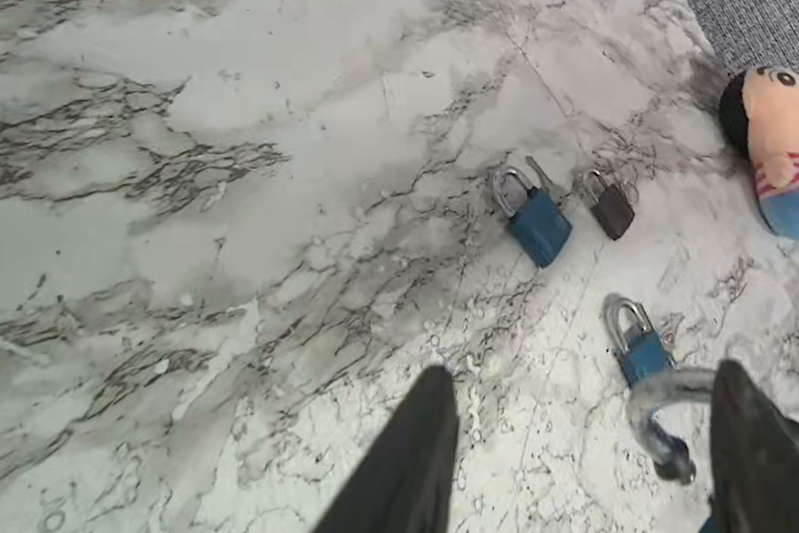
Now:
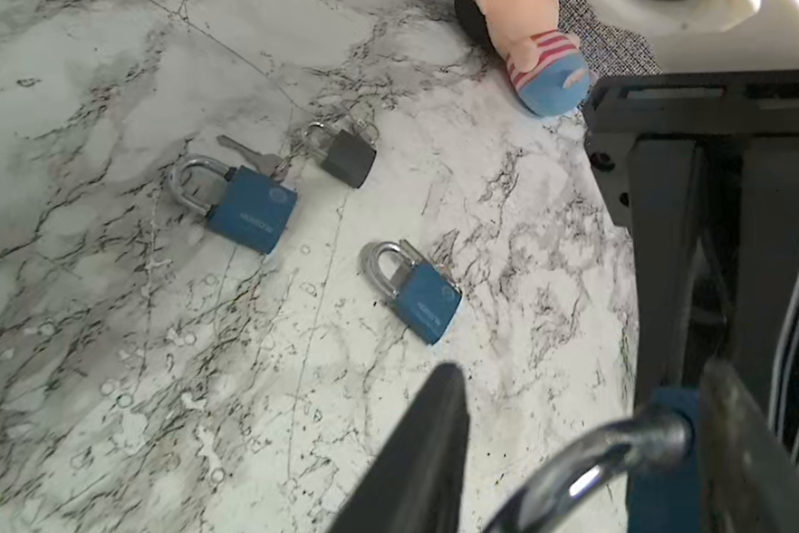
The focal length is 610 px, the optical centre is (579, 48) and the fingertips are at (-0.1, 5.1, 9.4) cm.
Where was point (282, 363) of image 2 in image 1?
[533, 366]
